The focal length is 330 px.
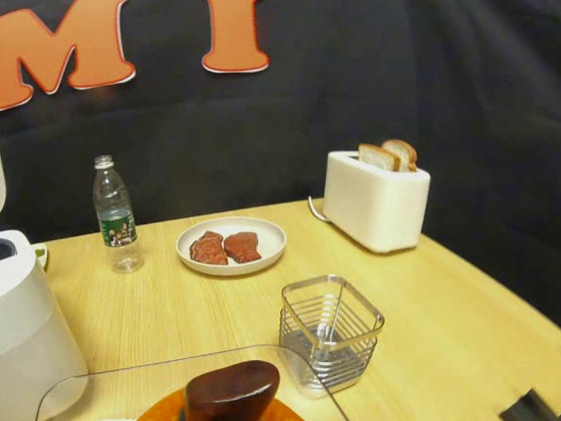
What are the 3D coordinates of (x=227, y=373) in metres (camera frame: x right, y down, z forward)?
(-0.016, 0.062, 0.094)

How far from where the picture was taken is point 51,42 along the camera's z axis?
472mm

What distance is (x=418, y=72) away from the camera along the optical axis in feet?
2.74

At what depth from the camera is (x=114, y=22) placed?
0.52 meters

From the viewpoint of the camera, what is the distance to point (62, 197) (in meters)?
0.62

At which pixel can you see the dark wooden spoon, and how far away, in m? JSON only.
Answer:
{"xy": [230, 391], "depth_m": 0.085}

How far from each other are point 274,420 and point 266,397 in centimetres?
2.4

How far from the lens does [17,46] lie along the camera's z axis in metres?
0.43

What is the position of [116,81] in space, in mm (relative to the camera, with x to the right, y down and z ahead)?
(-335, -333, 579)

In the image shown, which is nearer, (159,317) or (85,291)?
(159,317)

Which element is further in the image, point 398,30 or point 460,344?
point 398,30

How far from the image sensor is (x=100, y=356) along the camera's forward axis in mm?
296

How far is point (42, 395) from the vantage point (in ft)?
0.58

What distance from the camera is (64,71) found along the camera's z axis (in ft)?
1.70

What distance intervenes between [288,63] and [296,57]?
30mm

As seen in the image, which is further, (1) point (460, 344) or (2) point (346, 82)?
(2) point (346, 82)

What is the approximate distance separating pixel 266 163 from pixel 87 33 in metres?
0.56

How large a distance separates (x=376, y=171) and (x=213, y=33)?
0.49 meters
